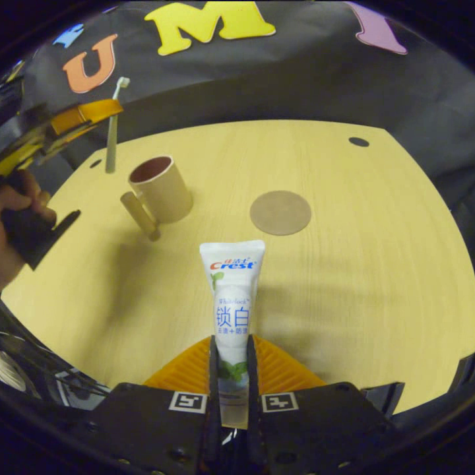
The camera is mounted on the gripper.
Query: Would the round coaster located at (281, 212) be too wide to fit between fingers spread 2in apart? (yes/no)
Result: Yes.
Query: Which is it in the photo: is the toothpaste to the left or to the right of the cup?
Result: right
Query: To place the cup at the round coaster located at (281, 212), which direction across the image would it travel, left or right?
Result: right
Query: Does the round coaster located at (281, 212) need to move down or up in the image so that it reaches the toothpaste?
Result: down
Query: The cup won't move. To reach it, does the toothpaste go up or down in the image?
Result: up
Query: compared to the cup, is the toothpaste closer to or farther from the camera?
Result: closer
